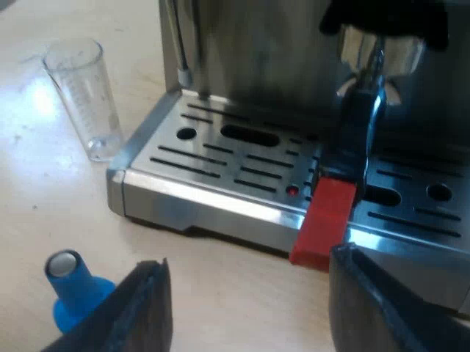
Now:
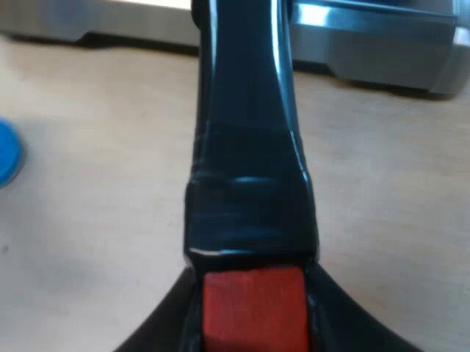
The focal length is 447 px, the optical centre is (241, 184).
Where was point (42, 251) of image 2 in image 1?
out of view
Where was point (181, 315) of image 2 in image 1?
on the gripper
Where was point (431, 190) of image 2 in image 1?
out of view
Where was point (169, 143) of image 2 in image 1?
[237, 322]
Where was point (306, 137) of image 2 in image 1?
hidden
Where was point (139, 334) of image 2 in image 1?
on the gripper
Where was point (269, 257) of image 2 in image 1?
moved
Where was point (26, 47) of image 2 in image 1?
[141, 228]
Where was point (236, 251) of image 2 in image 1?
moved
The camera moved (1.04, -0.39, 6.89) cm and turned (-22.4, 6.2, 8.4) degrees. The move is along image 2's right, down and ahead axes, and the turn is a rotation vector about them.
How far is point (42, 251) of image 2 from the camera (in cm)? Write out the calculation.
Same point in image 1: out of view, so can't triangulate
Depth ≈ 26.6 cm
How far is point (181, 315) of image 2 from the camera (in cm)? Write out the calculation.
Same point in image 1: it moves with the camera, so can't triangulate
Depth ≈ 7.9 cm
